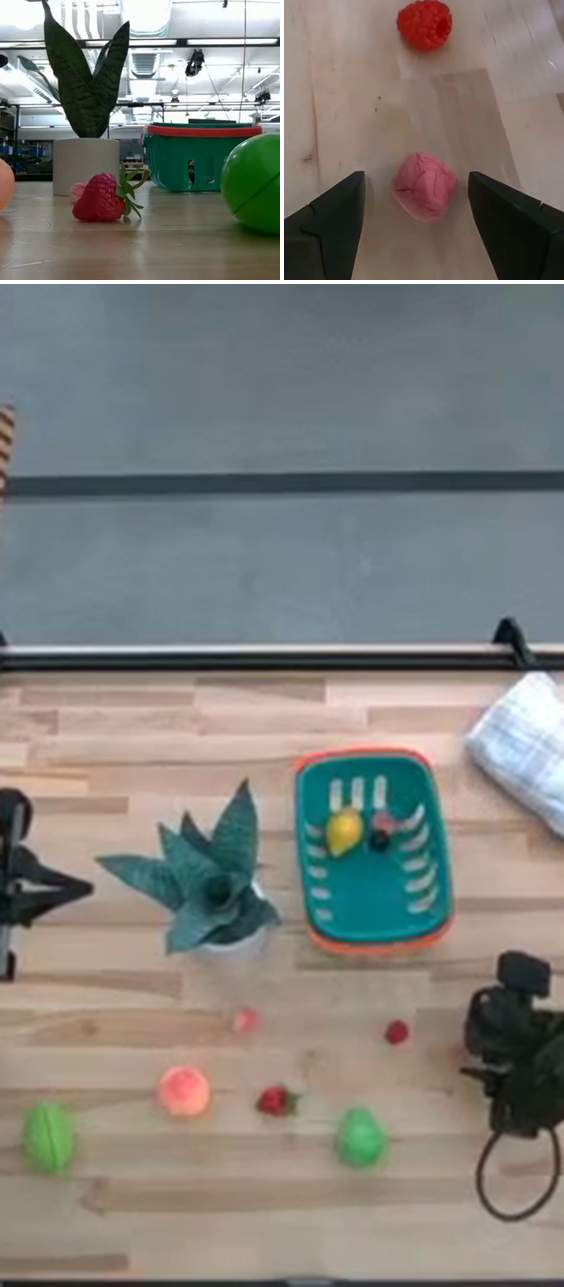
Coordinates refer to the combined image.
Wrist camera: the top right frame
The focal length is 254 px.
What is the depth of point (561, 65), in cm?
12.8
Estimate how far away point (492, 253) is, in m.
0.085
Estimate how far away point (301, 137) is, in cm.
12.1
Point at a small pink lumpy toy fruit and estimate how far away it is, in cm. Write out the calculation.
Position in the image: (423, 187)
Edges: (409, 214), (439, 160)
Size in the image = √((439 - 409)² + (214 - 160)²) = 62 px
Real size ≈ 2.4 cm
Depth = focal length × real size / size in the image = 254 × 2.4 / 62 = 9.8 cm
